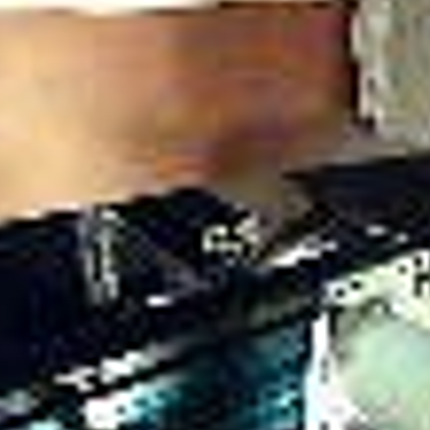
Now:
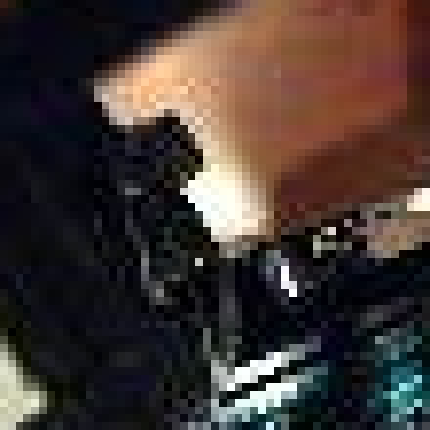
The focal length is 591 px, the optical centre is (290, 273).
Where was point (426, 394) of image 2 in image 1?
[301, 408]
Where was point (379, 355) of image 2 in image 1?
[255, 362]
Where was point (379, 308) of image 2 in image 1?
[267, 307]
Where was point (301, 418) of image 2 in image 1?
[184, 420]
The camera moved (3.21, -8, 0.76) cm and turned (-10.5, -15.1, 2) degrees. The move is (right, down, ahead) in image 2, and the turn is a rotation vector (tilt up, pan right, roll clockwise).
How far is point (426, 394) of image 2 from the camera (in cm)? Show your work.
In image 1: (301, 408)
Lens distortion: small
With the camera's turn undone = (301, 408) rotated by (10.5, 15.1, -2) degrees = (462, 297)
Parallax in y = 297 - 394 = -97 px
Pixels from centre = 297 - 273 = 24 px
Depth = (focal length * move down - pixels from centre * move ahead) / parallax = (591 * (-8) - 24 * 0.76) / (-97) = (-4728 - 18.24) / (-97) = -4746.24 / (-97) = 48.9 cm
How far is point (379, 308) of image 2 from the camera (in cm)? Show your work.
In image 1: (267, 307)
Lens distortion: small
With the camera's turn undone = (267, 307) rotated by (10.5, 15.1, -2) degrees = (425, 195)
Parallax in y = 195 - 308 = -113 px
Pixels from centre = 195 - 273 = -78 px
Depth = (focal length * move down - pixels from centre * move ahead) / parallax = (591 * (-8) - (-78) * 0.76) / (-113) = (-4728 - (-59.28)) / (-113) = -4668.72 / (-113) = 41.3 cm
